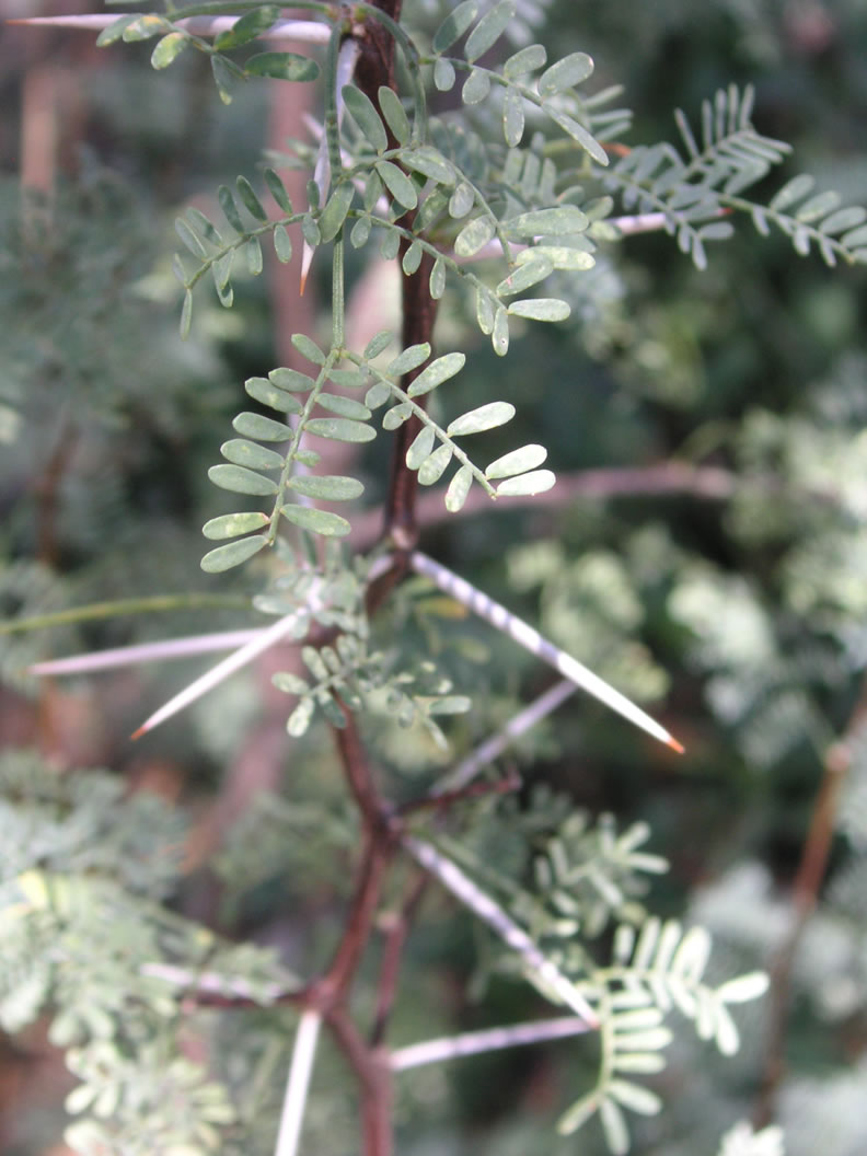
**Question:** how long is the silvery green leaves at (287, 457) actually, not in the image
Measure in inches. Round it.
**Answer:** 1 in

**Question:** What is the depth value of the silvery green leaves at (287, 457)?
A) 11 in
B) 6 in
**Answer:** B

